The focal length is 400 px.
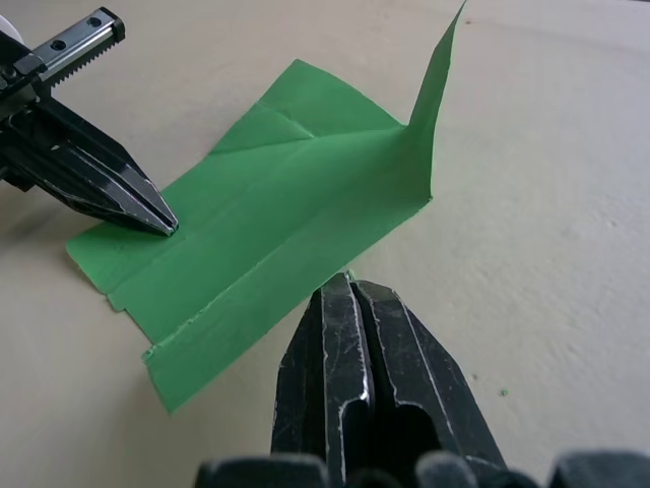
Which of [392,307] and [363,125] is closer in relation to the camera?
[392,307]

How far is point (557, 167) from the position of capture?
0.157m

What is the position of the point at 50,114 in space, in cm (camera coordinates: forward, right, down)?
(16.2, -11.3, -5.3)

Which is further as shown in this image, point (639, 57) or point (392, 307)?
point (639, 57)

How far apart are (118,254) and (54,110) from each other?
0.065 m

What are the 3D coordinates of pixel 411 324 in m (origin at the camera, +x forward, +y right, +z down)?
(0.073, 0.016, 0.015)

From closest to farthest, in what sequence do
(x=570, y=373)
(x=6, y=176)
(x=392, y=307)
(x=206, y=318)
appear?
(x=392, y=307) → (x=570, y=373) → (x=206, y=318) → (x=6, y=176)

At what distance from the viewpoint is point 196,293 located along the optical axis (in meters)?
0.150

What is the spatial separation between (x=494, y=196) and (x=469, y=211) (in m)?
0.013

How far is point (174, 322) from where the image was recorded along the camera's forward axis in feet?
0.472

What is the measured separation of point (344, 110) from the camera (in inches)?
7.92

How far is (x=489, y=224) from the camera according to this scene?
0.477 feet

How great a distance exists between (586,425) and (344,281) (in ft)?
0.246

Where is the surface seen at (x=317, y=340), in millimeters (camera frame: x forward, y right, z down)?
(68, -1, 17)

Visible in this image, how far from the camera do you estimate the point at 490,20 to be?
23.0 centimetres

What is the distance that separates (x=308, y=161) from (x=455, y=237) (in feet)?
0.248

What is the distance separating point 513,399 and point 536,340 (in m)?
0.020

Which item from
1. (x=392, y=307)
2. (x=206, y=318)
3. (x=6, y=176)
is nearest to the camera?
(x=392, y=307)

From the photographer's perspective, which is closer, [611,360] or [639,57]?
[611,360]

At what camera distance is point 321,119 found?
0.200 meters

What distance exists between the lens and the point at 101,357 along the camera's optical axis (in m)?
0.139

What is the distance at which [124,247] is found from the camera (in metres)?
0.170
